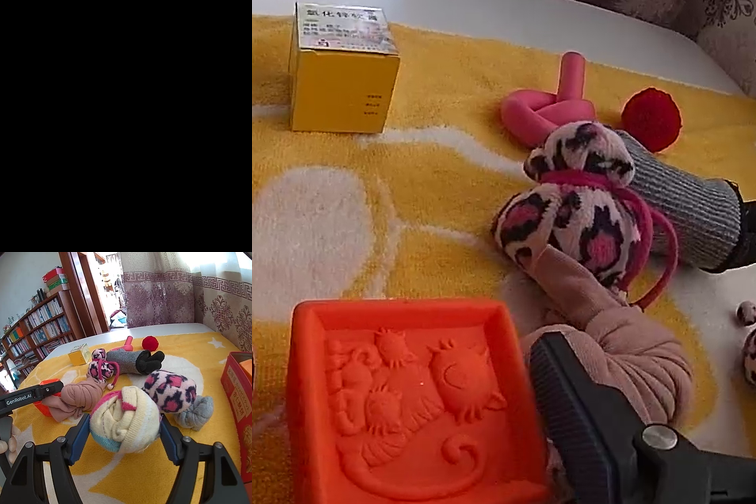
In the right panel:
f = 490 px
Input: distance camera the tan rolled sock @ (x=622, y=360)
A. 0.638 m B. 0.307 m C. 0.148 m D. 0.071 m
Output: C
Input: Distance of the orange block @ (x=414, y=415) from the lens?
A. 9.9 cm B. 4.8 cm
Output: A
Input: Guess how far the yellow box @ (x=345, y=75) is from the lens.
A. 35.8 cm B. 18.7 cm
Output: B
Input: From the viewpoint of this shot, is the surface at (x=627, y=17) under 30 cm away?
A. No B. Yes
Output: A
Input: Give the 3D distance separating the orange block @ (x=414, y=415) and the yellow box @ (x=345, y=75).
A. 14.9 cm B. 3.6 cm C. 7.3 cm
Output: A
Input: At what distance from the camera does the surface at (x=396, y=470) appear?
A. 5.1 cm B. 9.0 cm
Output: B
